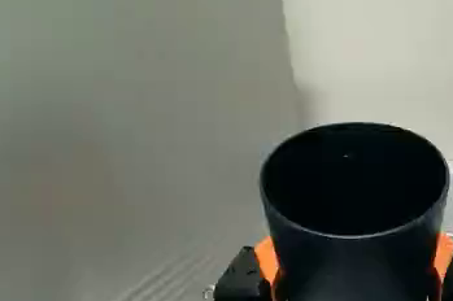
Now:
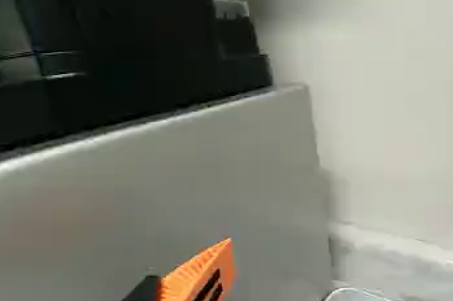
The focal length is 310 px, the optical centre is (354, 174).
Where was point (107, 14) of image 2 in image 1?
out of view
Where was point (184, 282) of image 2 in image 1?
moved
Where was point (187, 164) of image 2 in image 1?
out of view
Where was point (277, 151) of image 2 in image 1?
[236, 16]
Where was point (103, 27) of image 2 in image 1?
out of view
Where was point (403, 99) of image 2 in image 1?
out of view
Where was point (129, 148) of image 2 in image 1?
out of view
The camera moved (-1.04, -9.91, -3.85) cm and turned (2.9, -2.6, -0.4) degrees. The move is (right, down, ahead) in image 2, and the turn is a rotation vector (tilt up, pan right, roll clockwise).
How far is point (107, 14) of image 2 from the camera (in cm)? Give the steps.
Same point in image 1: out of view, so can't triangulate
Estimated depth ~ 20.2 cm
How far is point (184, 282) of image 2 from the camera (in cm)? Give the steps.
Same point in image 1: it moved, so can't triangulate
Estimated depth ~ 12.7 cm
